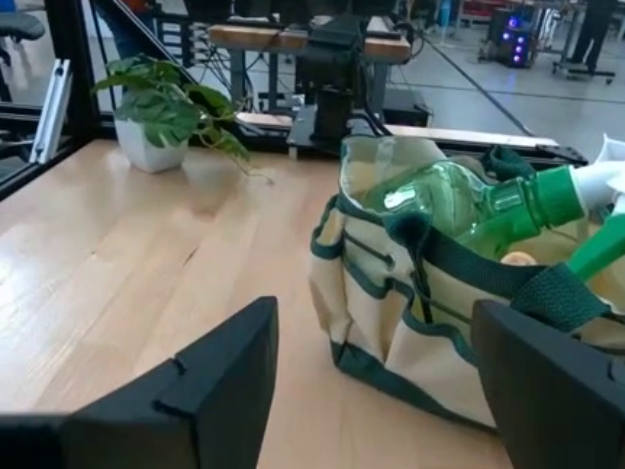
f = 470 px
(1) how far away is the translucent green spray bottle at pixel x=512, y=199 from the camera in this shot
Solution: 24.8 centimetres
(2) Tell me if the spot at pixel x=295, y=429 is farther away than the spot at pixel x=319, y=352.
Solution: nope
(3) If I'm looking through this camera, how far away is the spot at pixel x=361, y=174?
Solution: 30.6 centimetres
